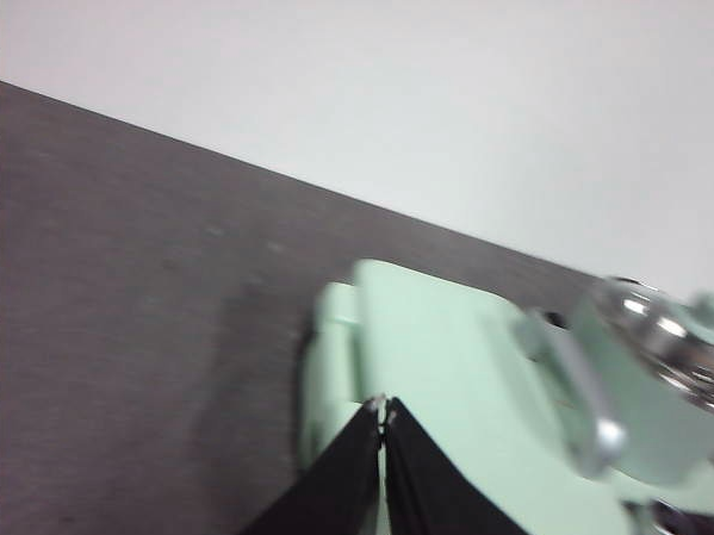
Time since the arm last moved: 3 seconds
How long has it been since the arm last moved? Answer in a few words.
3 seconds
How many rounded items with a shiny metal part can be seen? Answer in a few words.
Just one
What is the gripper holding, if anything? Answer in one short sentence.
The gripper does not appear to be holding anything.
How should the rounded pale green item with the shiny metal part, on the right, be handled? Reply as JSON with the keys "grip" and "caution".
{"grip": "hold it firmly and keep it upright", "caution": "move it slowly in case it is hot or has something inside"}
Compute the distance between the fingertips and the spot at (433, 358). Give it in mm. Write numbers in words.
Two hundred fifty-seven millimetres
